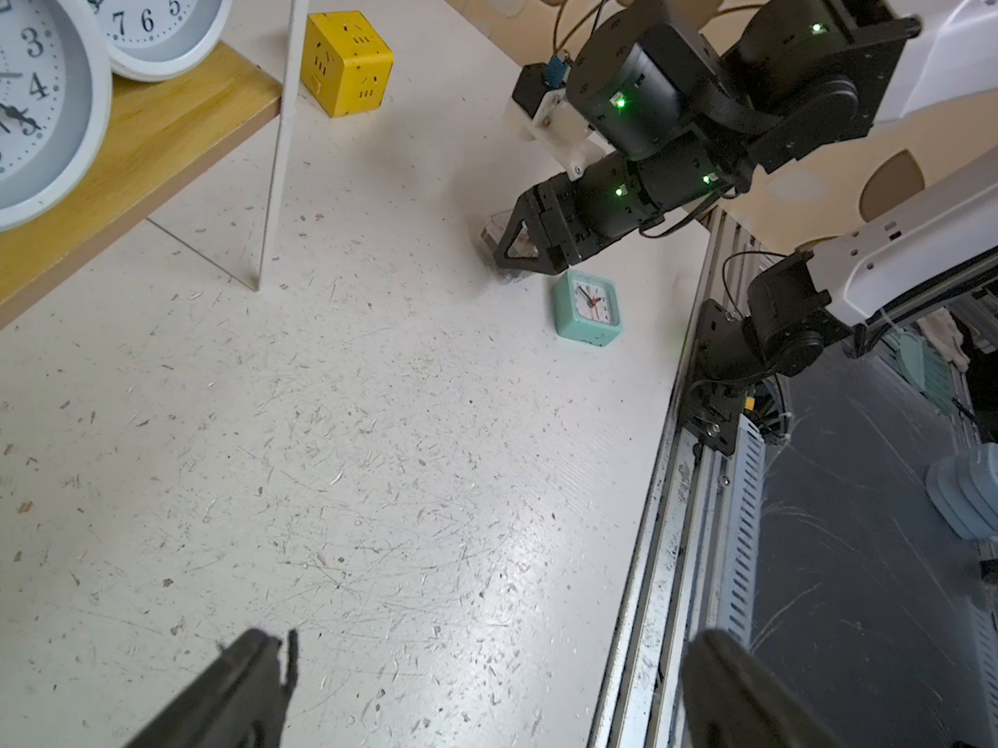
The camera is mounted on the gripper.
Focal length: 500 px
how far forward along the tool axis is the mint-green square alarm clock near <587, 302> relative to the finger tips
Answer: 15.9 in
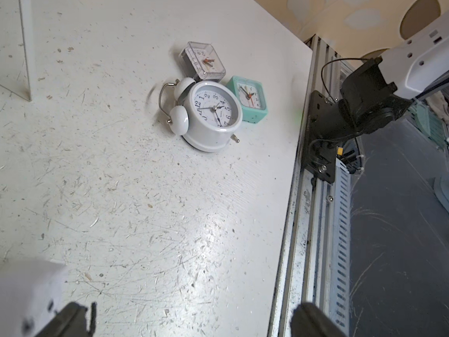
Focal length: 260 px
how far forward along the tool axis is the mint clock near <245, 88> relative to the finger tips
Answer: 14.6 in
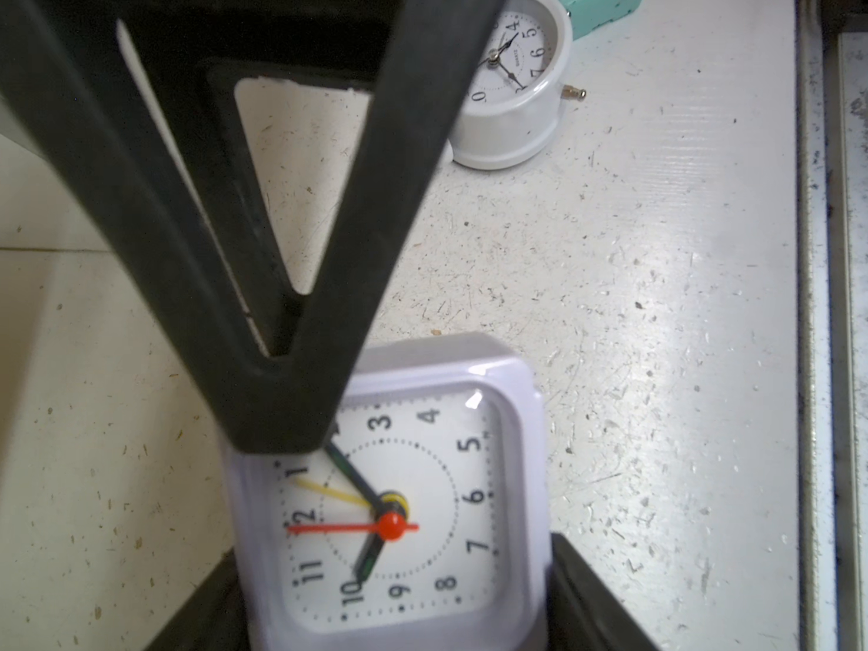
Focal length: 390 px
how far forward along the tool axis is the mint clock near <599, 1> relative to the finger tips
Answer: 9.2 in
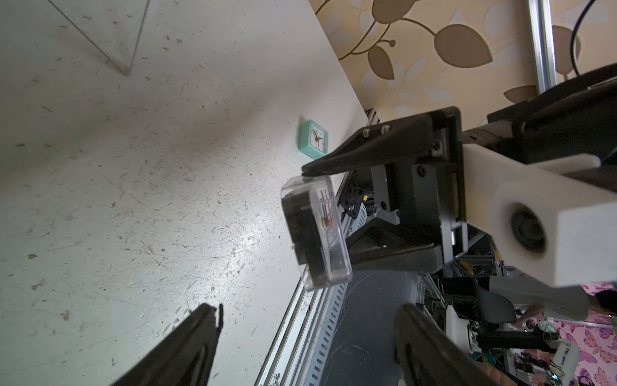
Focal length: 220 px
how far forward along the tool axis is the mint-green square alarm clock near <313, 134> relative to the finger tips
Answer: 14.8 in
